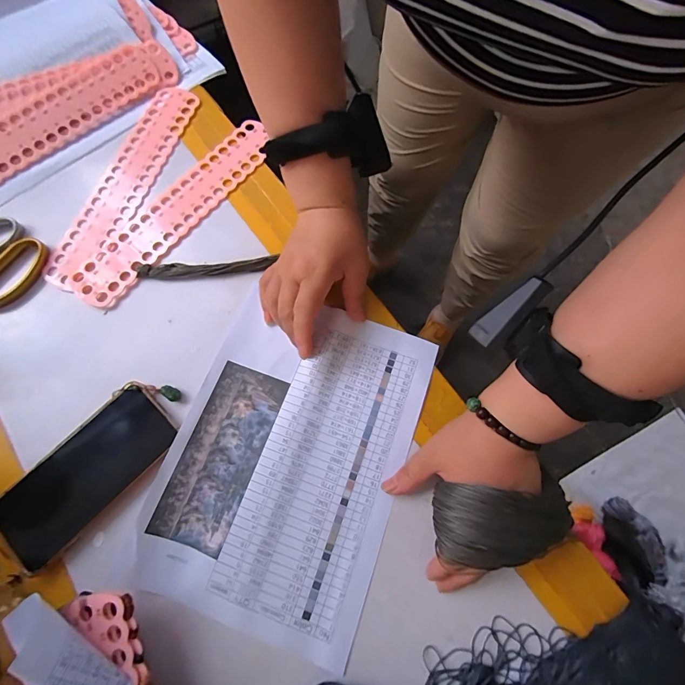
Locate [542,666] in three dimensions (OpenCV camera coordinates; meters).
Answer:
(0.160, 0.260, 0.297)

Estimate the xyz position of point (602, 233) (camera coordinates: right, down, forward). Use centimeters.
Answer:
(83.5, -35.1, 118.7)

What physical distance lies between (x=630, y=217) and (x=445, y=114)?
3.253 ft

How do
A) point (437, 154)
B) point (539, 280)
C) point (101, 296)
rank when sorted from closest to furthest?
point (539, 280) → point (101, 296) → point (437, 154)

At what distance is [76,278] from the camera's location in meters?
0.40

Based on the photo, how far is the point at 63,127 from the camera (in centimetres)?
44.5

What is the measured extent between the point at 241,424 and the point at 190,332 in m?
0.11

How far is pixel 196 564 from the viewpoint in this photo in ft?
1.07

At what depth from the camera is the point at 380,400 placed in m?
0.36

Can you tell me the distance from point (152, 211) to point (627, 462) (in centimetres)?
121.7

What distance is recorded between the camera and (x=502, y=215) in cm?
57.5

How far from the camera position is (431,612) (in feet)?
1.04

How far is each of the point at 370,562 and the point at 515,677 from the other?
0.14 metres

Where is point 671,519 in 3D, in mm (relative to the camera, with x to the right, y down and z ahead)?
(827, 445, 930)

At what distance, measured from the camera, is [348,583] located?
0.32 m

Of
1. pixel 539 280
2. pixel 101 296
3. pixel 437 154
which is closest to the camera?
pixel 539 280

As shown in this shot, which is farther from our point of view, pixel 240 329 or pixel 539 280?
pixel 240 329

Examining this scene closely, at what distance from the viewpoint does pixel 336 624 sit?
0.31m

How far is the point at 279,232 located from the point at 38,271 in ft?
0.86

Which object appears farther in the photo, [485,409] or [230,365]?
[230,365]

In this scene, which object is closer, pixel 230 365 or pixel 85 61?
pixel 230 365

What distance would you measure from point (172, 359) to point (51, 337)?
0.436ft

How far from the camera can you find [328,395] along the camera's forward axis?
1.194ft
